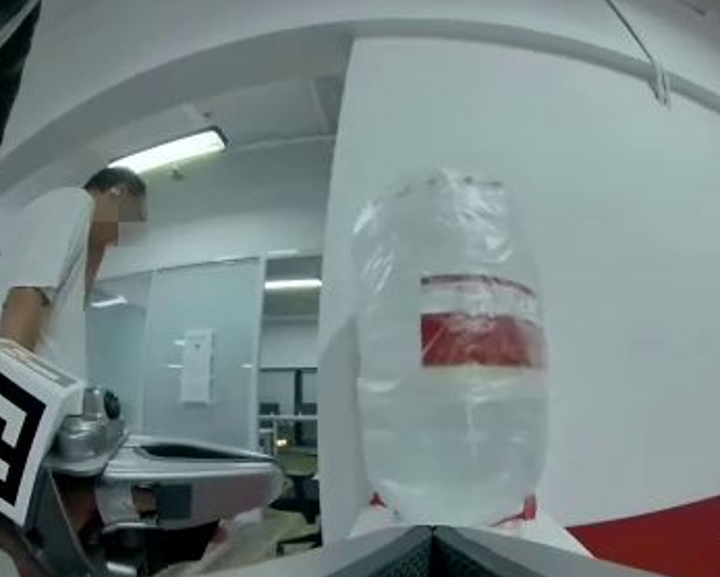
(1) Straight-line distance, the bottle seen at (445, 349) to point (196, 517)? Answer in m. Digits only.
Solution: 0.24
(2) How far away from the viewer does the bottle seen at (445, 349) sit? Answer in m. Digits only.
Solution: 0.30
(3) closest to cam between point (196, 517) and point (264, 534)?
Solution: point (196, 517)
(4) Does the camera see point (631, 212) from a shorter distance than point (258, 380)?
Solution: Yes
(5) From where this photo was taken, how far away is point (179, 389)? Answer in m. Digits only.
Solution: 2.66
